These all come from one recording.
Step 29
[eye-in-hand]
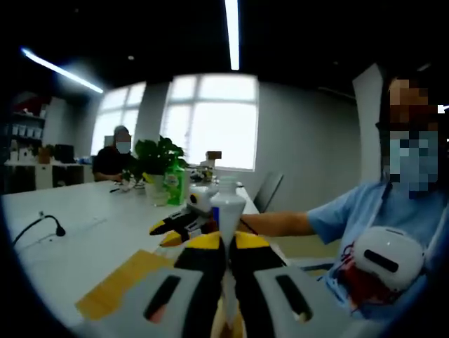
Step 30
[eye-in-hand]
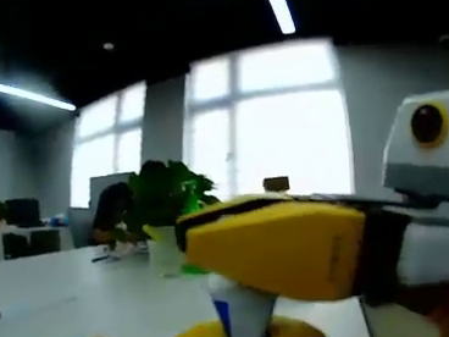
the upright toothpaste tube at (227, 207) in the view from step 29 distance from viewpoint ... 0.1 m
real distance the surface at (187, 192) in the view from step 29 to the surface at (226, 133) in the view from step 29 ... 1.8 m
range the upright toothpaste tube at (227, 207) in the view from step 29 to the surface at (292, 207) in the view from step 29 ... 2.6 m
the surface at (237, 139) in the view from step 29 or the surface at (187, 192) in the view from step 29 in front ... The surface at (187, 192) in the view from step 29
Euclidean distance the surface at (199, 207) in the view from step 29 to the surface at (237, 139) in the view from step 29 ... 2.2 m
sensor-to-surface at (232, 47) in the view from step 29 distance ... 1.5 m
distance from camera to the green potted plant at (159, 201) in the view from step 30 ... 0.9 m
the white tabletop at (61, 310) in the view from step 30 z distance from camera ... 0.4 m
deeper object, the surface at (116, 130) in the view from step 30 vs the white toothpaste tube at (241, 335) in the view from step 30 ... The surface at (116, 130) in the view from step 30
